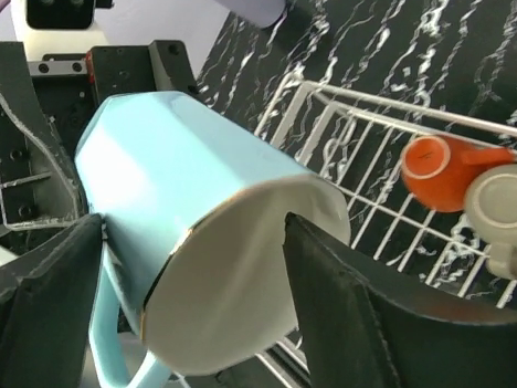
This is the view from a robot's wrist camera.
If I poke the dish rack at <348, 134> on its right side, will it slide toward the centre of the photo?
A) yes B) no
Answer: A
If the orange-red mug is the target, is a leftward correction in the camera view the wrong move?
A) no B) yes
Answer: B
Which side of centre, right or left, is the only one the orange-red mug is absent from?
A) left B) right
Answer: A
